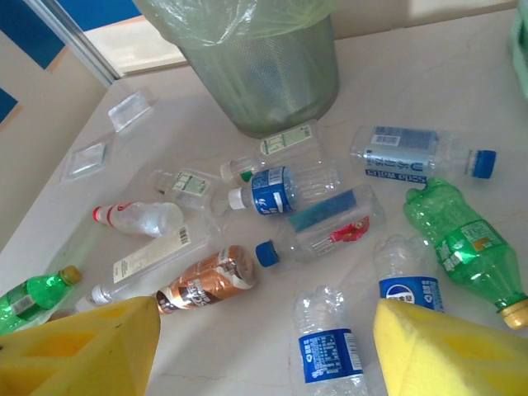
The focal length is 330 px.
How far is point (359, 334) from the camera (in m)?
0.353
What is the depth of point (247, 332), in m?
0.399
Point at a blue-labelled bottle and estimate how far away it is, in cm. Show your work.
Pixel: (283, 189)
Opposite edges: (228, 198), (339, 181)
Size in the image = √((339 - 228)² + (198 - 181)²) = 112 px
Physical size ≈ 15.7 cm
Distance from the camera = focal length × physical size / size in the image = 330 × 15.7 / 112 = 46.3 cm
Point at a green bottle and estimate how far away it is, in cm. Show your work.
Pixel: (25, 303)
Opposite edges: (26, 281), (44, 310)
Size in the image = √((44 - 26)² + (310 - 281)²) = 34 px
Physical size ≈ 5.4 cm
Distance from the camera = focal length × physical size / size in the image = 330 × 5.4 / 34 = 52.4 cm
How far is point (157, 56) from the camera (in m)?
0.853
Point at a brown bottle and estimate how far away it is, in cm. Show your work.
Pixel: (220, 276)
Opposite edges: (196, 263), (214, 302)
Size in the image = √((214 - 196)² + (302 - 263)²) = 43 px
Physical size ≈ 5.3 cm
Distance from the camera = focal length × physical size / size in the image = 330 × 5.3 / 43 = 40.7 cm
